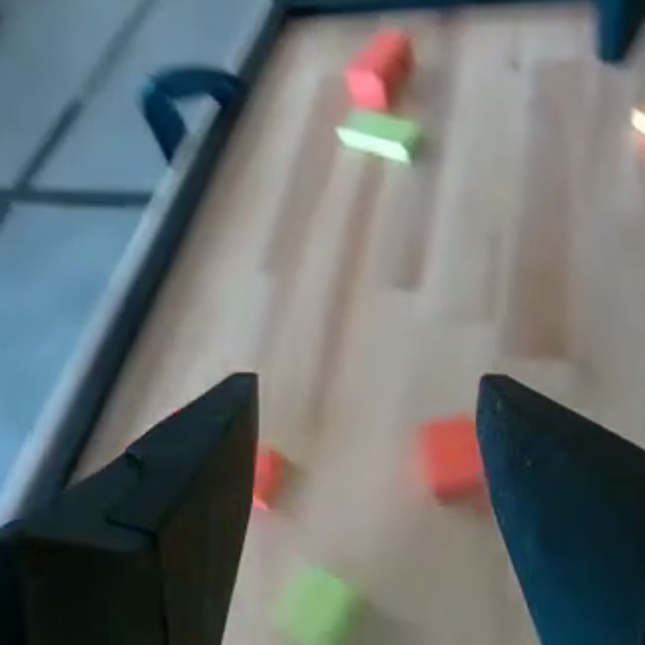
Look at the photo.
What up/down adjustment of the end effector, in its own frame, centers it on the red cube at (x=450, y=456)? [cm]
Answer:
down 12.9 centimeters
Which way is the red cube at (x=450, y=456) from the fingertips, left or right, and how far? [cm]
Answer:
right 5.4 centimeters
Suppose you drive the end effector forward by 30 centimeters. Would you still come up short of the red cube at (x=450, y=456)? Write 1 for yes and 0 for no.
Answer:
0
